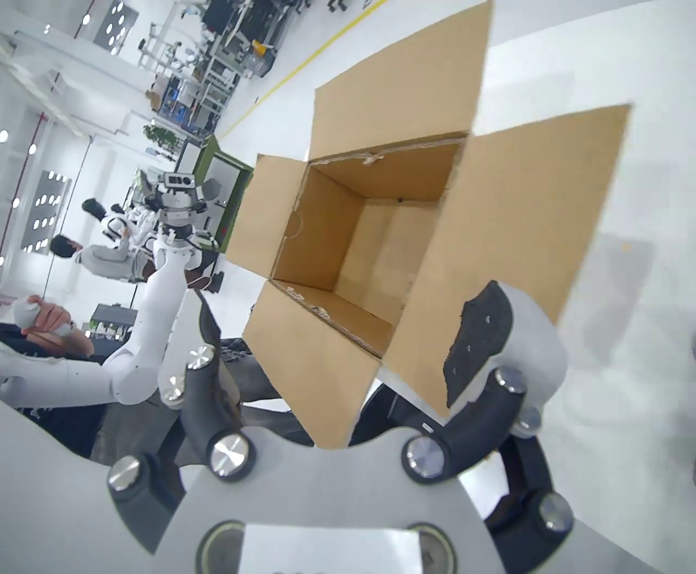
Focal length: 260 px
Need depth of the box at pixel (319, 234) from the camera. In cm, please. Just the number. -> 52.1
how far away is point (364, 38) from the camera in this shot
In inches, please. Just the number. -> 81.5
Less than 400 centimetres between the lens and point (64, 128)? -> No
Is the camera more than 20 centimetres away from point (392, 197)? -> Yes
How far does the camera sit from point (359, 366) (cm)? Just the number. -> 27.6
